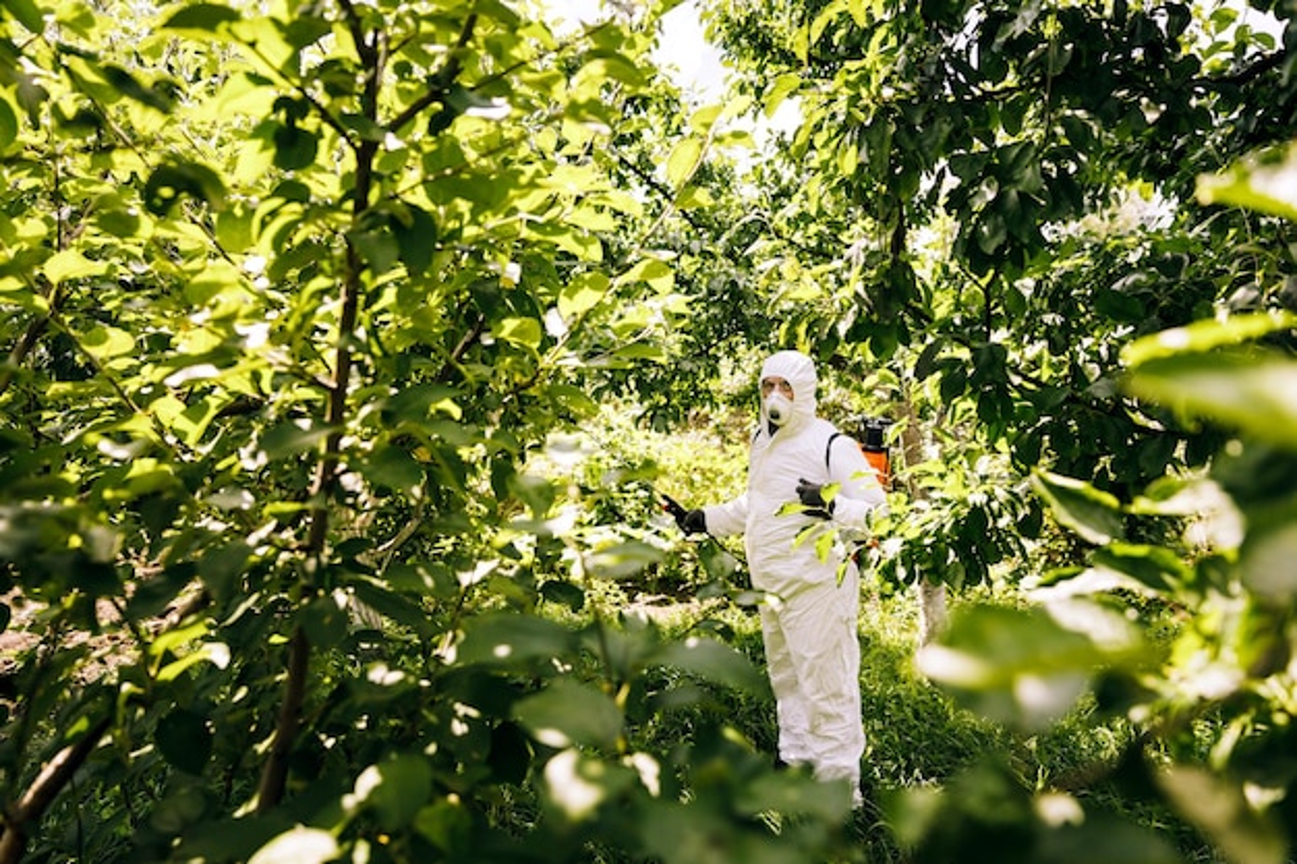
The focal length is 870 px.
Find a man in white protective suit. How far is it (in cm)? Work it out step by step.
Pixel: (798, 570)
Edges: (782, 351), (856, 802)
Apparent span = √((856 − 782)² + (802 − 351)²) = 457 px
Physical span ≈ 169.5 cm
Depth = focal length × physical span ÷ apparent span = 870 × 169.5 ÷ 457 = 322.7 cm
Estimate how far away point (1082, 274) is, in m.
2.177
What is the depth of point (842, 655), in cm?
320.9
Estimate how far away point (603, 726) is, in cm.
91.3
